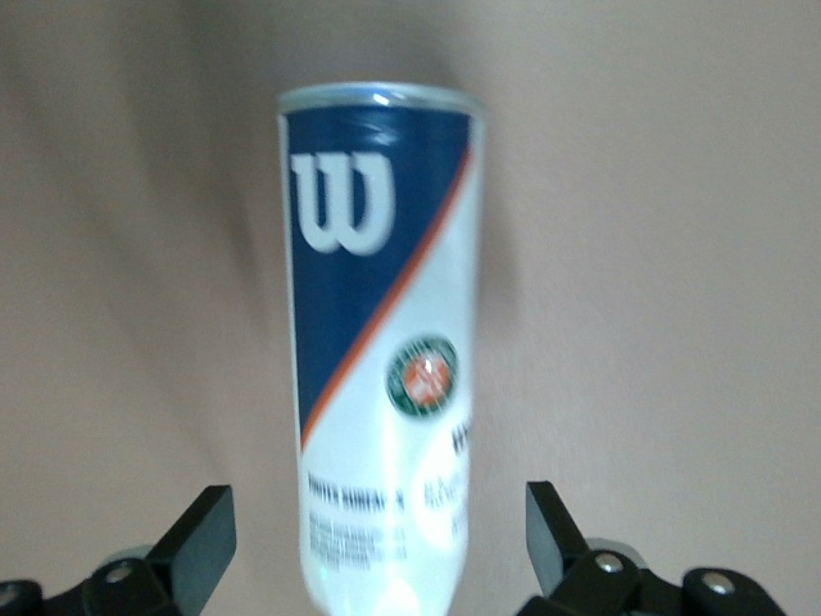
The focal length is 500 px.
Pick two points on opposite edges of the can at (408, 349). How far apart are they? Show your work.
True span ~ 6.1 cm
Edges: (293, 349), (472, 349)
Apparent span = 472 - 293 = 179 px
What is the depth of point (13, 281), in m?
0.246
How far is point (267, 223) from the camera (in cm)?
22.7
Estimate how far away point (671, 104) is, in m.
0.203
